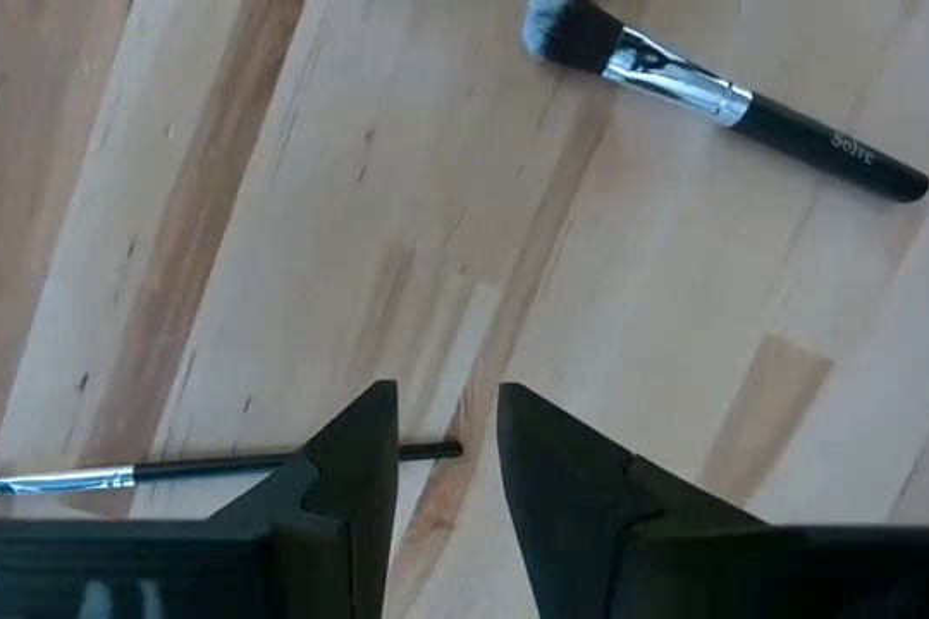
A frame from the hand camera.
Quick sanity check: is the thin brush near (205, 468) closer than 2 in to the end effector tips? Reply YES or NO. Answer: NO
